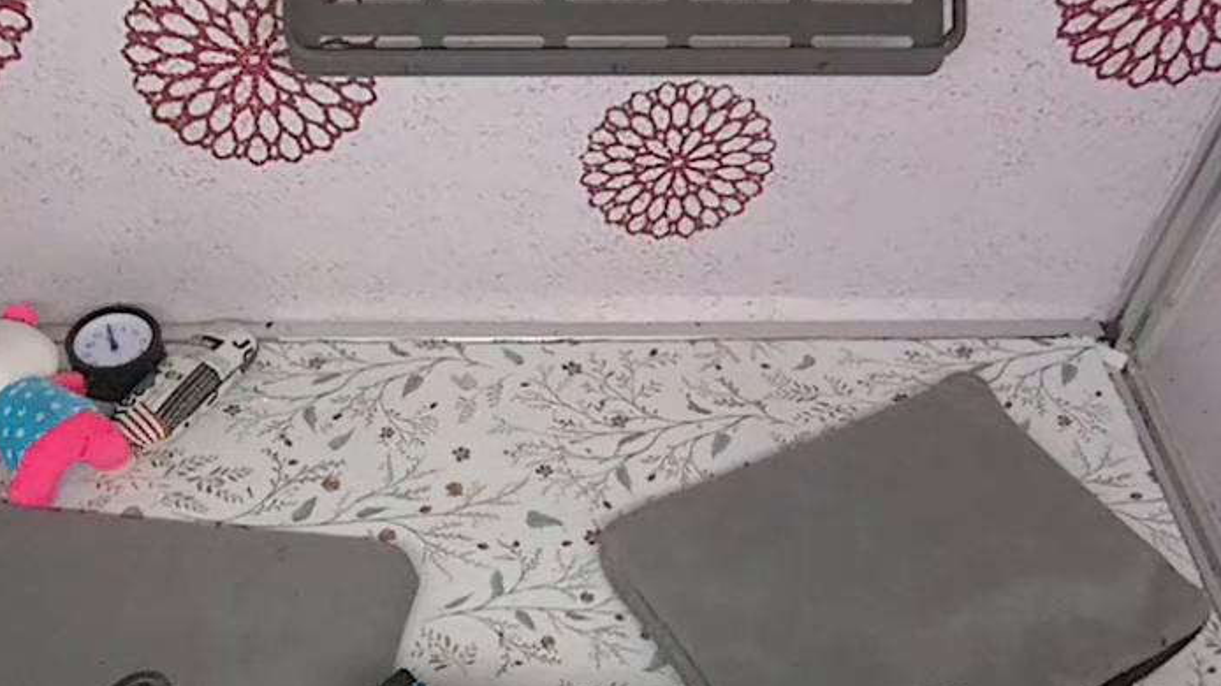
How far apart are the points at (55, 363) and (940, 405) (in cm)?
78.7
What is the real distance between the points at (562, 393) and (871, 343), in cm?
30.4
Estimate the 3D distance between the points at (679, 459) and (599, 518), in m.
0.10
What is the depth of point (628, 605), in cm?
103.4
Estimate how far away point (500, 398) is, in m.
1.20
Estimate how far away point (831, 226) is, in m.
1.20
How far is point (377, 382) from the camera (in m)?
1.20
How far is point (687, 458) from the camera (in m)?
1.15
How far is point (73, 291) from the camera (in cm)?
123.9
